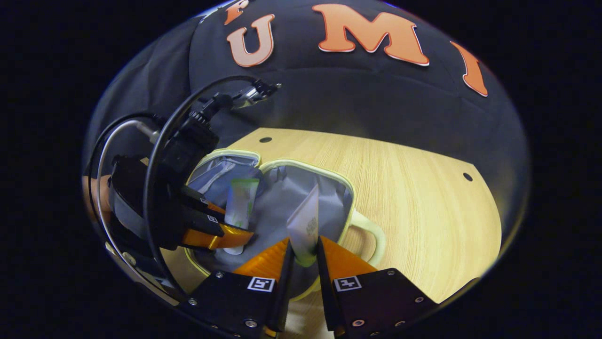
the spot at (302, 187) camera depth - 36.3 centimetres.
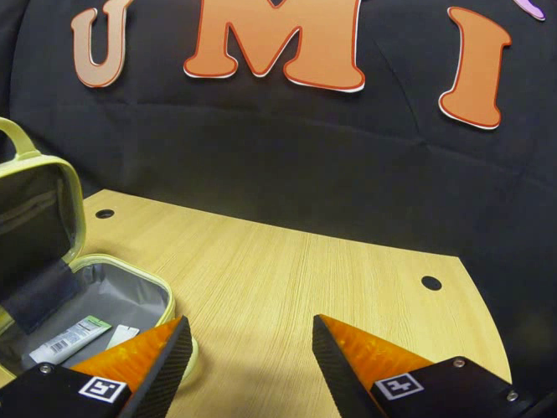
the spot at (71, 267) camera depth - 34.8 centimetres.
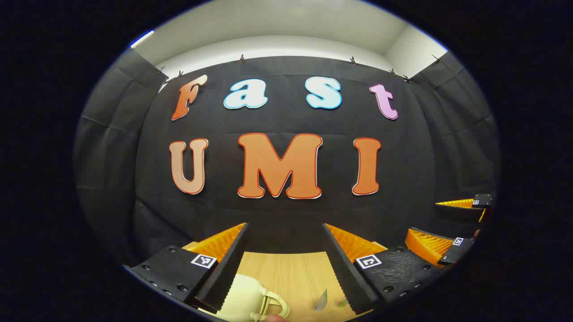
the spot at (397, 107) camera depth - 59.5 centimetres.
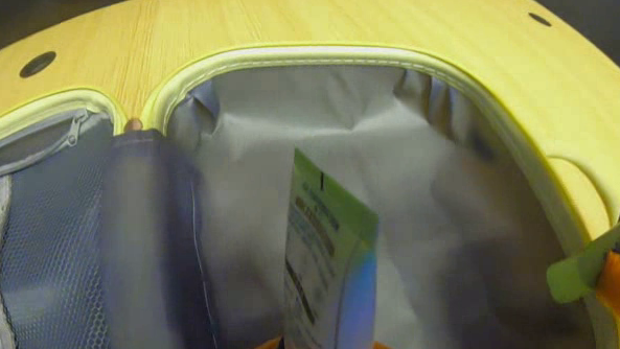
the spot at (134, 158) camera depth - 14.4 centimetres.
